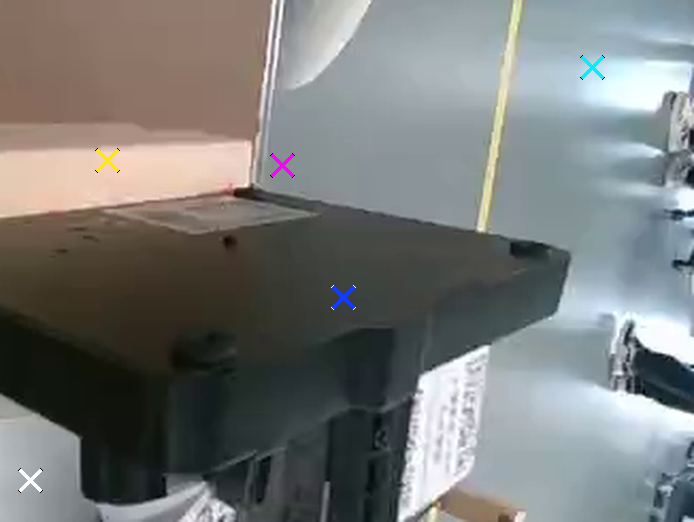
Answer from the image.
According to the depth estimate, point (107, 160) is 0.31 metres from the camera.
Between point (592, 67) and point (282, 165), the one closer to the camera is point (282, 165).
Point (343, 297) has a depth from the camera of 0.22 metres.
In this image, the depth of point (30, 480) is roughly 0.22 metres.
